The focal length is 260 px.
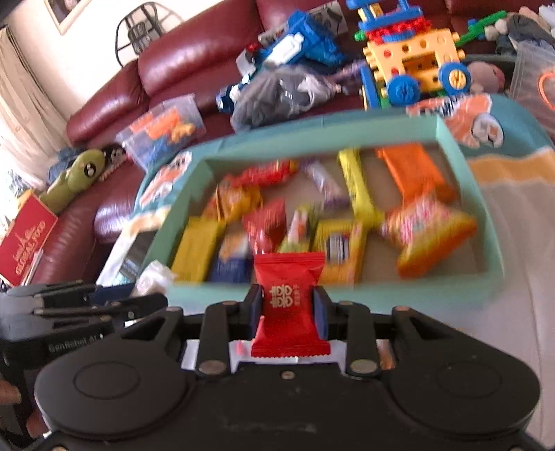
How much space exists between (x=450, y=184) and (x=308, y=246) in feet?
0.641

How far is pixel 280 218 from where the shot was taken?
291 millimetres

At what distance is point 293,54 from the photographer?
2.054 feet

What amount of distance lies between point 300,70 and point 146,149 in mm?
511

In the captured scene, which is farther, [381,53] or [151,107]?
[151,107]

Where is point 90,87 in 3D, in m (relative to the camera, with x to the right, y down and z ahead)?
(-1.383, -1.002, 1.209)

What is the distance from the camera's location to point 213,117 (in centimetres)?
87.7

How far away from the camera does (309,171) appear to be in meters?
0.352

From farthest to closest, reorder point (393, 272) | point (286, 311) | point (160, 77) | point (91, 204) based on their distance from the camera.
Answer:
point (160, 77)
point (91, 204)
point (393, 272)
point (286, 311)

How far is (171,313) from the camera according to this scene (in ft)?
0.272

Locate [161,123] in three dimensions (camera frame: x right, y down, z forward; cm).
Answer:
(-37.4, -31.8, 66.2)

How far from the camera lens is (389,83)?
1.365ft

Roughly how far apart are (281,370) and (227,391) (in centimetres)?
1.4

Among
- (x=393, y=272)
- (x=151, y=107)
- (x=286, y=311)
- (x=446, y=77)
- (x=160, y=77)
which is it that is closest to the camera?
(x=286, y=311)

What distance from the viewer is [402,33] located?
0.336 metres

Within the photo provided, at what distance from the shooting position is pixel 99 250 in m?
0.843

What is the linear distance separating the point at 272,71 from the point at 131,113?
100.7cm

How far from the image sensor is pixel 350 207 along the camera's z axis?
0.973 feet

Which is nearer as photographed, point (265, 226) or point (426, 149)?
point (265, 226)

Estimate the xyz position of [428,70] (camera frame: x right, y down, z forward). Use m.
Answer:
(0.286, -0.320, 0.389)

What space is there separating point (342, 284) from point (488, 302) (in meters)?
0.145

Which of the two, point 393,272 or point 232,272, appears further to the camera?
point 232,272

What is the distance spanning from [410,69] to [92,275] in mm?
1215
